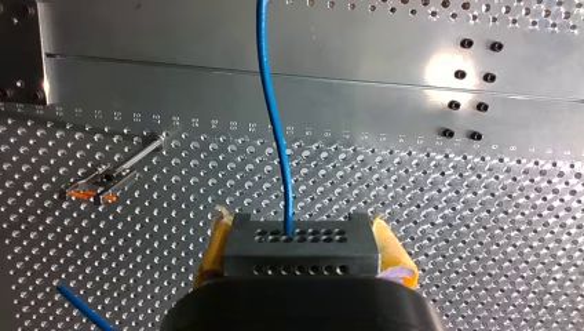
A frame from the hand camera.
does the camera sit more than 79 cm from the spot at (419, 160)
no
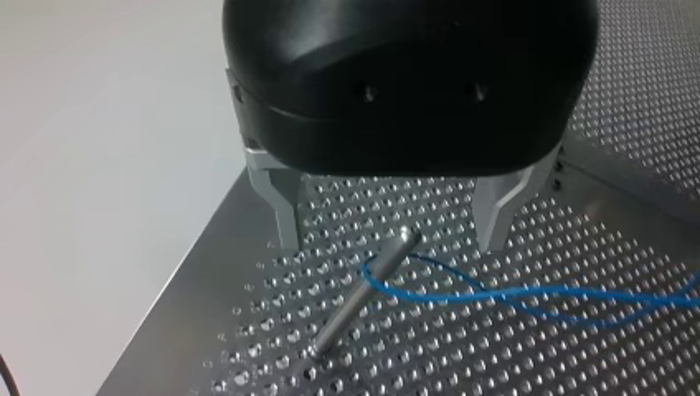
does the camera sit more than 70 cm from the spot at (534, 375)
no
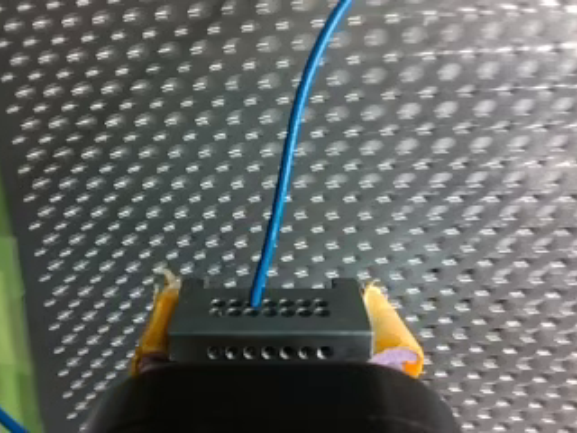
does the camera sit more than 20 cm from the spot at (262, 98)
yes
